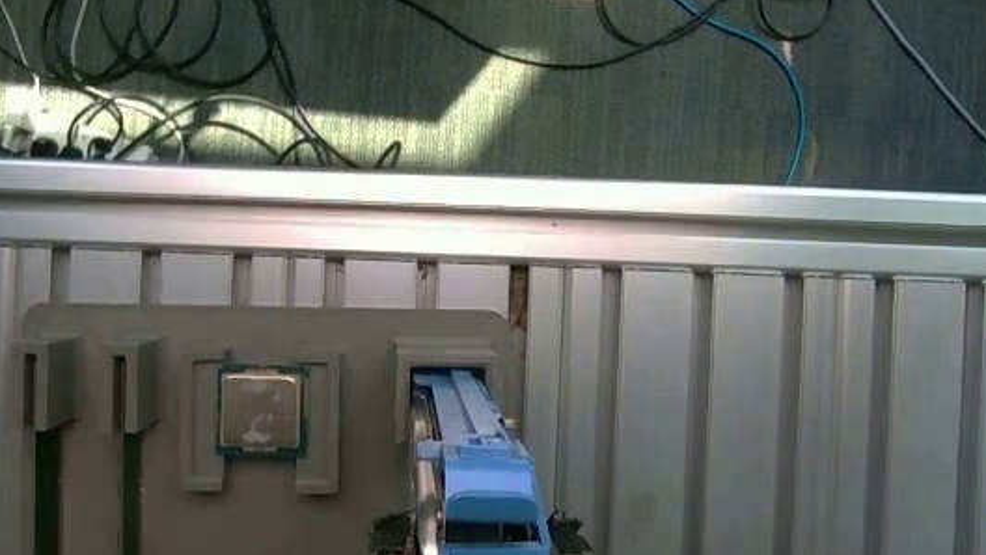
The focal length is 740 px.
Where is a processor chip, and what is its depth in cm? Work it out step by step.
Position in the image: (260, 399)
Edges: (261, 367), (261, 455)
Span in the image = 455 − 367 = 88 px
Real span ≈ 3.6 cm
Depth = focal length × real span / span in the image = 740 × 3.6 / 88 = 30.3 cm
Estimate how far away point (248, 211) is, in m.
0.318
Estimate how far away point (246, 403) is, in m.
0.297
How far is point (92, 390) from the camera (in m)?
0.303
